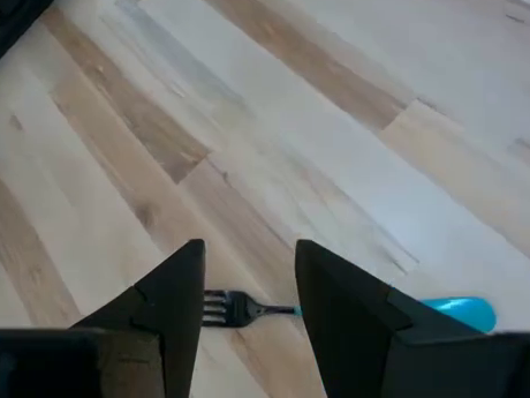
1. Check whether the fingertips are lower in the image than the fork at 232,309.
No.
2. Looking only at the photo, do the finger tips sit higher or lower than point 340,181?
The finger tips are lower in the photo.
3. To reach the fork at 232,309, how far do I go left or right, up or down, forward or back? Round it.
The fingertips will meet the fork at 232,309 after a gripper-frame move of 0cm left, 12cm down and 12cm forward.
